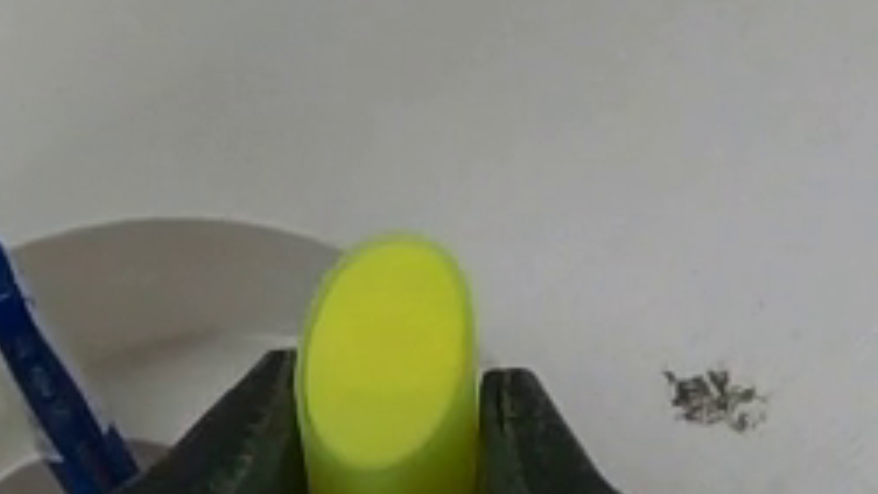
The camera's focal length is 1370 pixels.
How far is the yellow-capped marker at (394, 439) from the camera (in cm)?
11.7
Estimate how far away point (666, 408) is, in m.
0.315
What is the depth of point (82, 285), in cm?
23.3
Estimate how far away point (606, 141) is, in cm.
33.6
